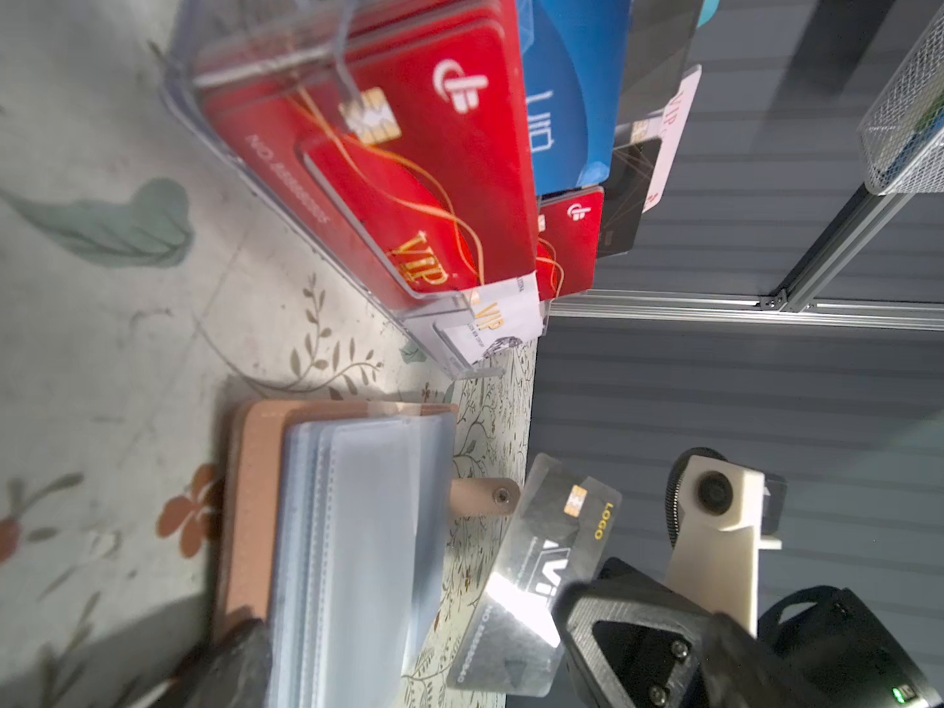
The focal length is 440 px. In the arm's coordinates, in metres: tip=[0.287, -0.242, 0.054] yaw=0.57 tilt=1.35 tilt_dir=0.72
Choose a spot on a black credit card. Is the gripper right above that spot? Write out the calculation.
Black credit card: at (541, 573)
Where the gripper would land: (314, 611)
Error right in the picture ≈ 0.105 m
Error up in the picture ≈ -0.067 m, after correcting for the viewing angle (in raw pixels, the point is above the landing spot)
Picture right, in the arm's axes = (cos(yaw), sin(yaw)) = (cos(0.57), sin(0.57)) = (0.842, 0.540)
Picture up, in the arm's axes = (-sin(yaw), cos(yaw)) = (-0.540, 0.842)
Move = error right × picture right + error up × picture up = 0.105 × (0.842, 0.540) + (-0.067) × (-0.540, 0.842) = (0.125, 0.000) m
Goal = tip + move = (0.287, -0.242) + (0.125, 0.000) = (0.412, -0.242) m
Length of the move = √(0.125² + 0.000²) = 0.125 m
Lined up (within 0.02 m)? 0.125 ≥ 0.02, so no
